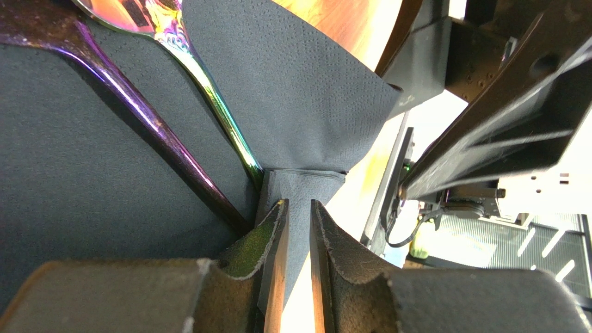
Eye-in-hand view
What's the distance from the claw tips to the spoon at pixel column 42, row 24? 4.5 inches
